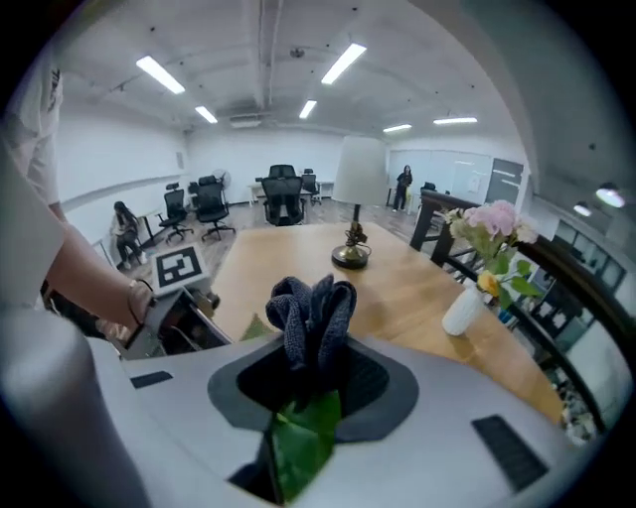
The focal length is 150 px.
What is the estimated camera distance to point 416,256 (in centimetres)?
56.3

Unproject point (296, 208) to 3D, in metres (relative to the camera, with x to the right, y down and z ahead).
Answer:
(-0.280, -0.659, 1.954)

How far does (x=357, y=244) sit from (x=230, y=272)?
1.371ft

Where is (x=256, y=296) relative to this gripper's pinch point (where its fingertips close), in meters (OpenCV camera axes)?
(-0.146, 0.045, 0.253)

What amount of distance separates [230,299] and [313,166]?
5.528 m

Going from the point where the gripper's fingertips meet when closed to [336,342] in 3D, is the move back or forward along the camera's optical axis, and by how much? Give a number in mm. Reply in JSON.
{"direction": "back", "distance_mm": 27}

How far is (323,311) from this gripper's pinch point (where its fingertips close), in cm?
2.6

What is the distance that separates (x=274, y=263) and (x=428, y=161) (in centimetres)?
537.2

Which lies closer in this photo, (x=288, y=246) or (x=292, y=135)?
(x=288, y=246)

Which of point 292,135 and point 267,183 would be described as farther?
point 292,135

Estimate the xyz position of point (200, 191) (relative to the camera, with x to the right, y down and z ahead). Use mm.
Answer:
(-2207, -1243, 2275)

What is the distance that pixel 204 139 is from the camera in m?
3.404

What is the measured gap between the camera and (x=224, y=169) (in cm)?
408.8

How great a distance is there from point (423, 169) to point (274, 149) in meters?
4.790

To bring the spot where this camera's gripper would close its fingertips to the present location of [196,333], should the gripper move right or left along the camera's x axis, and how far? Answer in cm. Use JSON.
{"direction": "left", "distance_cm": 12.2}

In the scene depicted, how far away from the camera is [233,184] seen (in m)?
4.409

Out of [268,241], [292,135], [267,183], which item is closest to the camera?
[268,241]

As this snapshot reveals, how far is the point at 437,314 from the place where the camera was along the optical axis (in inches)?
12.14

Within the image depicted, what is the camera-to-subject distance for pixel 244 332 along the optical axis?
0.876ft

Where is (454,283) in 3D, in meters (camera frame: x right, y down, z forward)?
(0.475, 0.089, 0.410)

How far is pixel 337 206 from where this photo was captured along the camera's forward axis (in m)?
4.590

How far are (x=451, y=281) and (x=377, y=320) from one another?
1.180 feet

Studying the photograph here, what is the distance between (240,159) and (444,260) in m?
5.747

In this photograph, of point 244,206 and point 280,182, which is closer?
point 280,182

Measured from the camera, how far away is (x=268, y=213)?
6.474 ft

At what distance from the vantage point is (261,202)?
6.748 ft

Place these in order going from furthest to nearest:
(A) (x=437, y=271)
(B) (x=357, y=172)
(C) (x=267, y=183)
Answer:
(C) (x=267, y=183) → (A) (x=437, y=271) → (B) (x=357, y=172)
